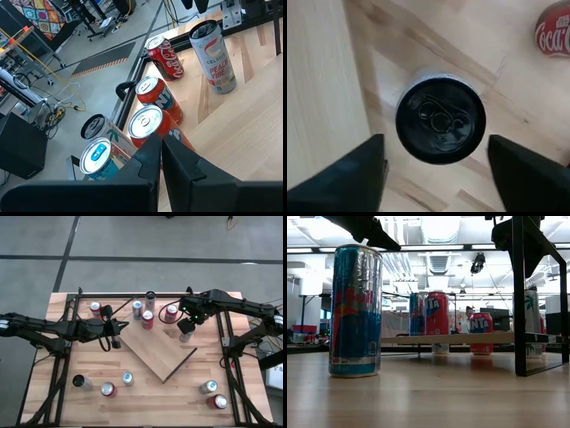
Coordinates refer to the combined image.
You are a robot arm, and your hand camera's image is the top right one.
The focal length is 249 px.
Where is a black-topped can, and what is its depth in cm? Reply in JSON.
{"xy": [439, 119], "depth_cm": 15.1}
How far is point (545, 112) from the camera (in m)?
0.306
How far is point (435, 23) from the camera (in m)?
0.286
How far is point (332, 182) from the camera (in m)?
0.065
